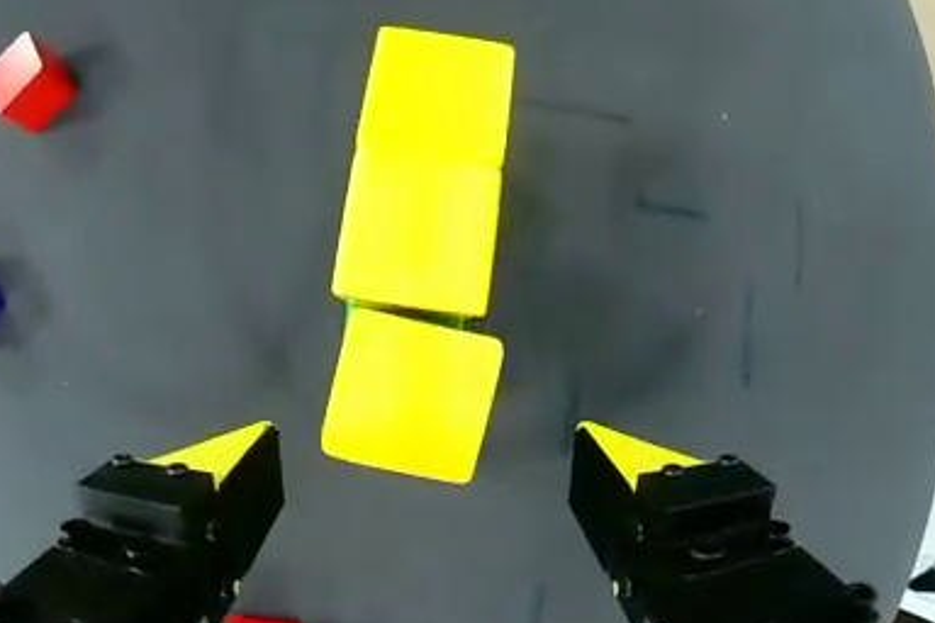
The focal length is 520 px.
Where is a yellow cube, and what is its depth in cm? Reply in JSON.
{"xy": [415, 385], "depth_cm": 9.5}
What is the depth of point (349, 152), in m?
0.19
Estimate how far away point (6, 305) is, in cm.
16.8
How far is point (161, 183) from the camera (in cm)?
18.3
